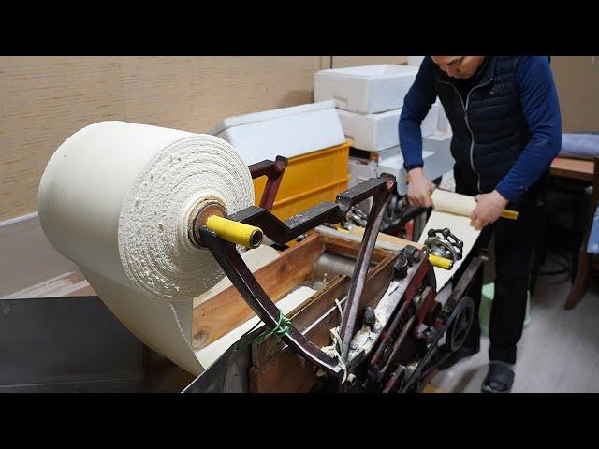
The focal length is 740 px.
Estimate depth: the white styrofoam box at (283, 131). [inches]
I'd estimate 99.8 in.
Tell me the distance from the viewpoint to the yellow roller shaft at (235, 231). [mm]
Its depth is about 1364 mm.
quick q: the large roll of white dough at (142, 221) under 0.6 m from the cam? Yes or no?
No
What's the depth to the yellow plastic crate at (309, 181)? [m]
Looks like 2.676 m.
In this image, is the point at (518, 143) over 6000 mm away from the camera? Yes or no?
No
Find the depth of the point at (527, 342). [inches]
107.7 in from the camera.
